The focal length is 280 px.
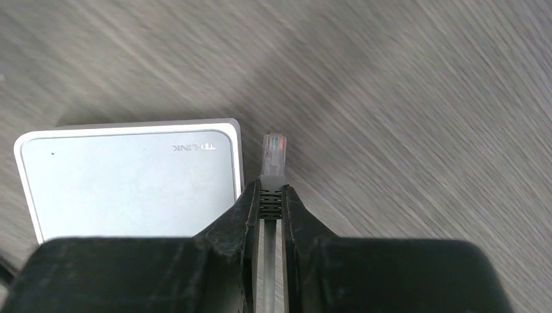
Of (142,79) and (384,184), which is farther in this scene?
(384,184)

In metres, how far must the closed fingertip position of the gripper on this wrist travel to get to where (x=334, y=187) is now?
0.04

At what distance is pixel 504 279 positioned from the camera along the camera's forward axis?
202 millimetres

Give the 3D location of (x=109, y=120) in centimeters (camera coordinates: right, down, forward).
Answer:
(-9.1, -2.0, 15.0)

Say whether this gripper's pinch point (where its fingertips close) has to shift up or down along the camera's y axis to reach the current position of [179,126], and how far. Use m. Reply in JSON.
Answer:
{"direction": "up", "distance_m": 0.031}

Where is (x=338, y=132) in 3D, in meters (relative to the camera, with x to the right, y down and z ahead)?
(0.034, -0.014, 0.160)

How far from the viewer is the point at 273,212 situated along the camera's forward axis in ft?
0.43

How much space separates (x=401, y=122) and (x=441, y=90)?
0.03 metres

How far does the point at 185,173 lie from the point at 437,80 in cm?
14.3

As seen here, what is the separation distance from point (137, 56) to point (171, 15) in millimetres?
27

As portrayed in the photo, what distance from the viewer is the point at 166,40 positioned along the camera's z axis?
13.9cm

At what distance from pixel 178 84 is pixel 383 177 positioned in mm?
128

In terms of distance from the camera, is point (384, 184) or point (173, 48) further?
point (384, 184)

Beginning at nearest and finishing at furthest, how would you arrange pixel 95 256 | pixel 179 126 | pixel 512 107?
pixel 95 256, pixel 179 126, pixel 512 107

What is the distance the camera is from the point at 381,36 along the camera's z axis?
5.68 inches

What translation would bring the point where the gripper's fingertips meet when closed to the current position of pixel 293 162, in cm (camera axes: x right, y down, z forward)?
(1.2, -1.4, 1.4)

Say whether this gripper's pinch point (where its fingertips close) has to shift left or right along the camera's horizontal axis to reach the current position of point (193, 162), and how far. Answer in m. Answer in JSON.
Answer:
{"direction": "left", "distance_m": 0.038}

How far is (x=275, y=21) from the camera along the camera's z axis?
0.457ft

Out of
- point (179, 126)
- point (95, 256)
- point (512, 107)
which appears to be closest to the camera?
point (95, 256)

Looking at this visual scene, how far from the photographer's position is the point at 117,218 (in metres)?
0.14

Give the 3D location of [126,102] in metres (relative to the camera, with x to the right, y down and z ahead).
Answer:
(-0.080, -0.029, 0.147)

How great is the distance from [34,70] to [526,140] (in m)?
0.28

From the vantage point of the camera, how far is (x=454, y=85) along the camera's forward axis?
15.5cm

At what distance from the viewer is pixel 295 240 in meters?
0.07

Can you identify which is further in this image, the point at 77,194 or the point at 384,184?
the point at 384,184

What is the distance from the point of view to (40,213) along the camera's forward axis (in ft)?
0.45
